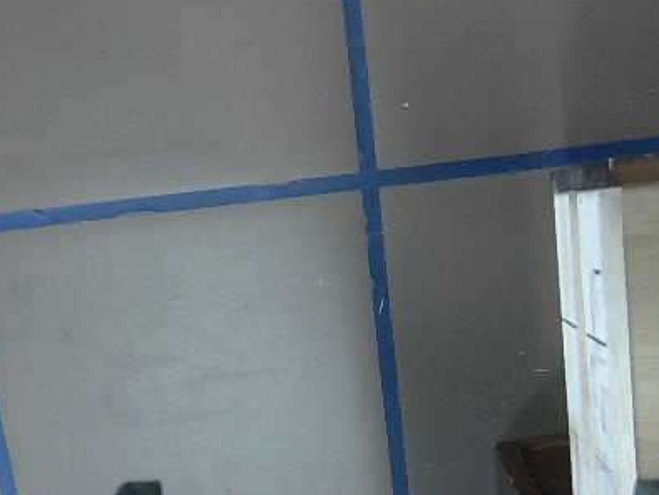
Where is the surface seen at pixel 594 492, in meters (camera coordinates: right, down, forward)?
(0.107, 0.099, 0.309)

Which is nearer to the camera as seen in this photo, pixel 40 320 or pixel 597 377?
pixel 597 377

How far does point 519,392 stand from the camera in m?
0.450

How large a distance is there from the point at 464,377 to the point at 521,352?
0.117 ft

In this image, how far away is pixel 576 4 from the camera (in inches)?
16.72

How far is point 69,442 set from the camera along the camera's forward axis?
0.460m

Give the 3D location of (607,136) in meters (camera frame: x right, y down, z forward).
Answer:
(0.153, -0.061, 0.432)

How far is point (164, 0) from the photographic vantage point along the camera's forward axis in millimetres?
429

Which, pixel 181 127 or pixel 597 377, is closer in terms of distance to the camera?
pixel 597 377

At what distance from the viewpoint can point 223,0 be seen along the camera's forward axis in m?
0.428

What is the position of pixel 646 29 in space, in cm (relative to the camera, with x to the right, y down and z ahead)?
(17.0, -11.7, 42.5)

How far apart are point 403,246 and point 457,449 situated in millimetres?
125

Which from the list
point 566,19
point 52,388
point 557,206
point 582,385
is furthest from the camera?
point 52,388

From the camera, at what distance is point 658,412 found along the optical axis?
0.327 meters

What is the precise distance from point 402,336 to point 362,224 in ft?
0.225

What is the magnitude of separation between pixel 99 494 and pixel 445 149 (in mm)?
288

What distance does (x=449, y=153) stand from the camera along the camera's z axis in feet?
1.428

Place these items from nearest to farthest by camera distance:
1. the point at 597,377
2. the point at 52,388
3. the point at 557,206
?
the point at 597,377
the point at 557,206
the point at 52,388

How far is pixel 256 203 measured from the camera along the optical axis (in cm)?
44.1

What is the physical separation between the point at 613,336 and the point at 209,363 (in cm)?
24.8

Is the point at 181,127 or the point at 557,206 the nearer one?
the point at 557,206

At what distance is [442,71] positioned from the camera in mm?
430

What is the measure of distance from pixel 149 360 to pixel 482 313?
0.194 metres
